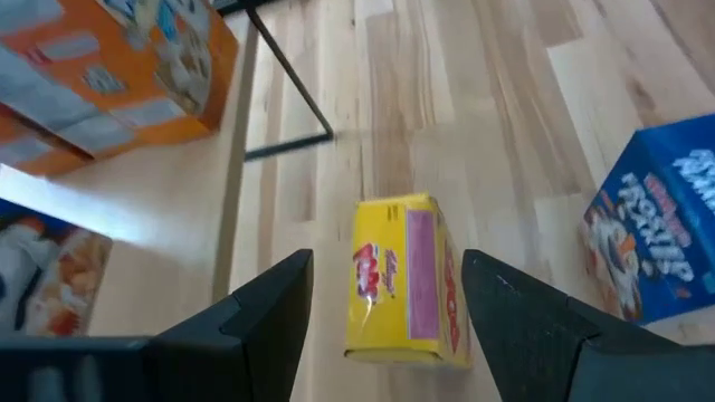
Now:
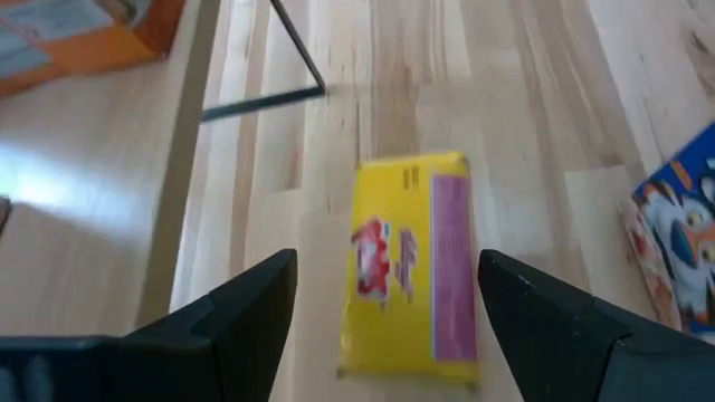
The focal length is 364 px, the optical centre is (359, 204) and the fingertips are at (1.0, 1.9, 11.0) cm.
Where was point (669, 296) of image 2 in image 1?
[615, 298]
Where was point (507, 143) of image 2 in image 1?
[486, 176]
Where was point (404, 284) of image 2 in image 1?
[389, 287]
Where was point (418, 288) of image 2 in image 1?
[398, 290]
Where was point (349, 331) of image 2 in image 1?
[352, 322]
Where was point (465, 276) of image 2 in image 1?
[432, 281]
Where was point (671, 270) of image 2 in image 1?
[613, 277]
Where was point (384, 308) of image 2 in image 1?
[375, 305]
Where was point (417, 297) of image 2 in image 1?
[398, 296]
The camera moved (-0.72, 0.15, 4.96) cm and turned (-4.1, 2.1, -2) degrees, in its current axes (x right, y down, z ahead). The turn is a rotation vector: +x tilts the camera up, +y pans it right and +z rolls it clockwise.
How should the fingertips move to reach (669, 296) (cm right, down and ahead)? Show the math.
Match in image 1: (615, 298)
Lens distortion: small
Without the rotation = (615, 298) rotated by (4.1, -2.1, 2) degrees = (589, 277)
Parallax in x = 589 - 669 = -80 px
Pixels from centre = 589 - 359 = 230 px
Depth = (focal length · move right - pixels from centre · move ahead) / parallax = (364 · (-0.72) - 230 · 4.96) / (-80) = (-262.08 - 1140.8) / (-80) = -1402.88 / (-80) = 17.5 cm
Right of the camera ≈ 15.1 cm
Down from the camera ≈ 4.5 cm
From the fingertips = (right, down, depth) - fingertips = (15.1, 4.5, 17.5) - (1.0, 1.9, 11.0) = (14.1, 2.6, 6.5) cm
Is that point where the fingertips would close? no
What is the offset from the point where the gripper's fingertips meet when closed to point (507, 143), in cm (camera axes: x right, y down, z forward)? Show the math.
Match in image 1: (486, 176)
Lens distortion: small
Without the rotation = (486, 176) rotated by (4.1, -2.1, 2) degrees = (473, 154)
Parallax in x = 473 - 507 = -34 px
Pixels from centre = 473 - 359 = 114 px
Depth = (focal length · move right - pixels from centre · move ahead) / parallax = (364 · (-0.72) - 114 · 4.96) / (-34) = (-262.08 - 565.44) / (-34) = -827.52 / (-34) = 24.3 cm
Right of the camera = (x - centre x) · depth / focal length = (507 - 359) · 24.3 / 364 = 9.9 cm
Down from the camera = (y - centre y) · depth / focal length = (143 - 204) · 24.3 / 364 = -4.1 cm
From the fingertips = (right, down, depth) - fingertips = (9.9, -4.1, 24.3) - (1.0, 1.9, 11.0) = (8.9, -6.0, 13.3) cm
Is that point where the fingertips would close? no
